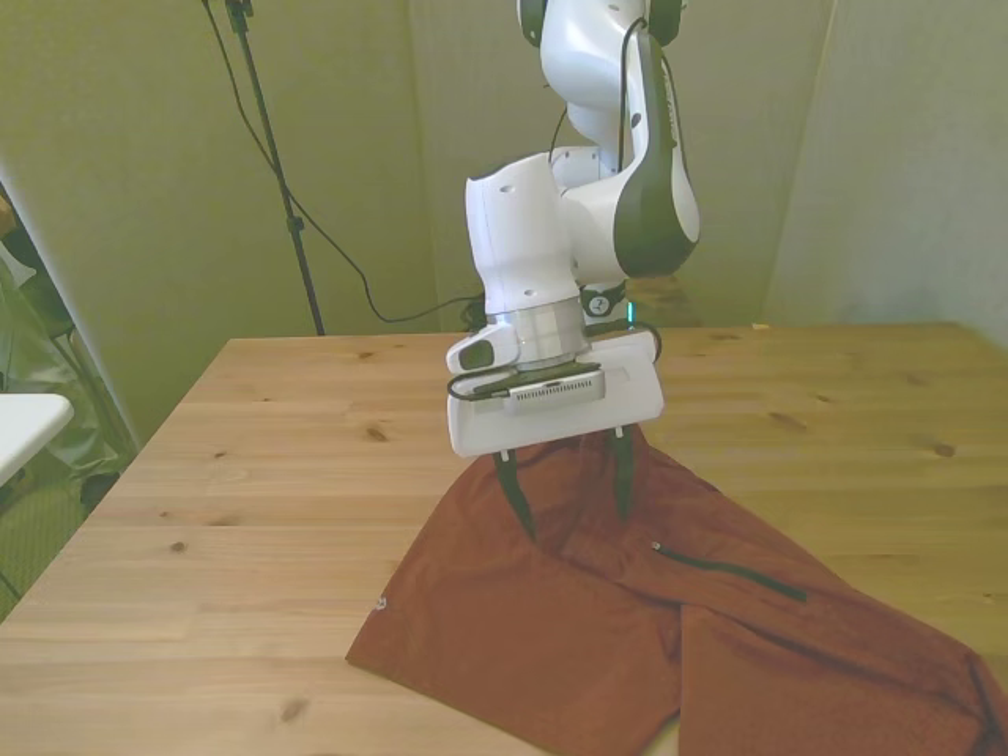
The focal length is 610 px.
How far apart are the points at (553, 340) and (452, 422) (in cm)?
12.0
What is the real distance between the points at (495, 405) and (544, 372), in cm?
5.7
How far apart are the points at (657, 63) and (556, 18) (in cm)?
13.2
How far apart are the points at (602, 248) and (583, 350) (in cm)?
9.4
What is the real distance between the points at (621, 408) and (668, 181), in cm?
20.3
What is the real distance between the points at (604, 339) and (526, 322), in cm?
8.5
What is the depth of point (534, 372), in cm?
54.4
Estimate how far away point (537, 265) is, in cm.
51.6
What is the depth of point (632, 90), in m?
0.583
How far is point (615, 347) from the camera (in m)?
0.552
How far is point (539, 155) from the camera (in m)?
0.522
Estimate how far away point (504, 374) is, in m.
0.546
